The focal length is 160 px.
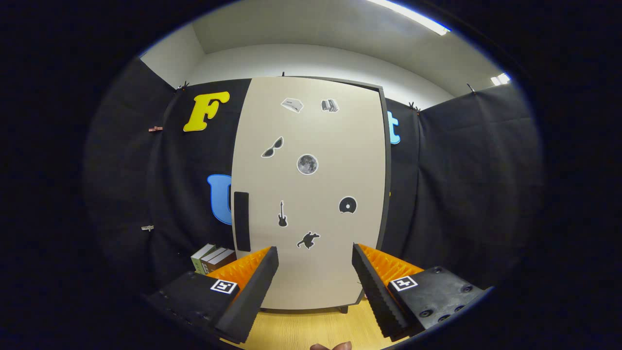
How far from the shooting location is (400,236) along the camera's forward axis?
3.035 ft

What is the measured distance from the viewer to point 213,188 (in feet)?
2.397

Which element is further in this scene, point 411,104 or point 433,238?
point 411,104

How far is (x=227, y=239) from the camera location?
29.11 inches

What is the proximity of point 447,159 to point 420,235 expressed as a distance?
1.932 feet

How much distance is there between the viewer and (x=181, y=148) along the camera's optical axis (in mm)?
682

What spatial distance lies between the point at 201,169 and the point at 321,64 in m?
1.209

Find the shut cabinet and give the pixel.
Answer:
(311, 194)

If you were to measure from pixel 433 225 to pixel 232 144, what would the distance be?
1324 millimetres

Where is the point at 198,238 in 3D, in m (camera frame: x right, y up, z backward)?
(-0.679, -0.386, -0.689)

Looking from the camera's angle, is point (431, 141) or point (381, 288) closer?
point (381, 288)

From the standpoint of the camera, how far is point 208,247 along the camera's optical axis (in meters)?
0.488

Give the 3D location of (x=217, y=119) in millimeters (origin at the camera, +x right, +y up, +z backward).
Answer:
(-569, 419, -745)

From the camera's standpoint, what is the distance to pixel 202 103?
0.710 metres

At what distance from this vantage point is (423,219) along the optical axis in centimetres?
85.1

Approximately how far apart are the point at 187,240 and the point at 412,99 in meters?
2.066

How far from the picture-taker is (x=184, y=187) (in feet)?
2.229

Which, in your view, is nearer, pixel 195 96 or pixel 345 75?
pixel 195 96
